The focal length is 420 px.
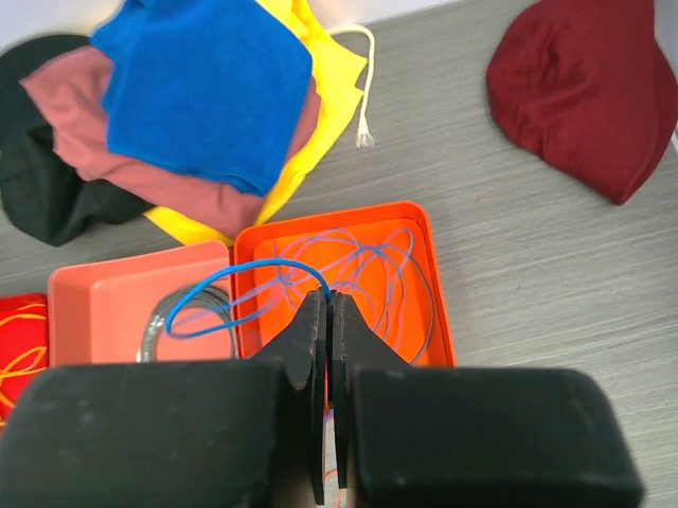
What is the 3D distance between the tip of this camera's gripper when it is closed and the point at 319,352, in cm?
6.0

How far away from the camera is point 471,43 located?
1.545ft

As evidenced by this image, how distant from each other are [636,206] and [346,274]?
0.987 ft

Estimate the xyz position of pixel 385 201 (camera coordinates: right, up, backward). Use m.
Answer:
(0.047, 0.055, -0.443)

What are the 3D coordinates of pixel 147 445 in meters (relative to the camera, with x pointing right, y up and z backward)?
(-0.014, -0.014, -0.030)

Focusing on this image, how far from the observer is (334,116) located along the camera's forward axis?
0.456 metres

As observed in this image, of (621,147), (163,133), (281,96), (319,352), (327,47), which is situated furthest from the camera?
(327,47)

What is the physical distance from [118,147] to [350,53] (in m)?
0.281

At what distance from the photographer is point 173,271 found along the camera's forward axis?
1.471ft

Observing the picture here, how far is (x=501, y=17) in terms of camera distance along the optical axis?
47.4 centimetres

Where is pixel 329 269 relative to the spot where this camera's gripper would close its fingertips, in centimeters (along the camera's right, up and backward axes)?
(-0.8, 0.2, -28.1)

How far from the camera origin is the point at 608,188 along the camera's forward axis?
1.317 feet

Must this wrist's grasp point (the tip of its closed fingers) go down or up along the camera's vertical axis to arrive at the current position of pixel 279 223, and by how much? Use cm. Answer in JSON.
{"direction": "up", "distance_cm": 4.6}

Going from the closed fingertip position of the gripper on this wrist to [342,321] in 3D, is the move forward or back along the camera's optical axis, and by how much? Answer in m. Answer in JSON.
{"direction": "back", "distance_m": 0.038}

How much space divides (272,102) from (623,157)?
1.093 ft

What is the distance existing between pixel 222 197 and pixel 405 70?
0.257m

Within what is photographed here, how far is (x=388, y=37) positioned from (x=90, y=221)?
386 millimetres

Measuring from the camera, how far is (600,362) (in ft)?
1.276

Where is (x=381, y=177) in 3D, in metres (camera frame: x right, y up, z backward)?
(0.045, 0.083, -0.449)

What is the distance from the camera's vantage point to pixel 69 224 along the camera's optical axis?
0.414m

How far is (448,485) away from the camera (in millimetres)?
29

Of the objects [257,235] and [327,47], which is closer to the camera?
[257,235]

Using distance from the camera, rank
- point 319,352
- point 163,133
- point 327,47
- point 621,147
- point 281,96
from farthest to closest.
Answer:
point 327,47
point 621,147
point 281,96
point 163,133
point 319,352

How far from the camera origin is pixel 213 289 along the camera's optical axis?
0.433m

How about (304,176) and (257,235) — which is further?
(304,176)

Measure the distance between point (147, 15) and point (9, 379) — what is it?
0.401 meters
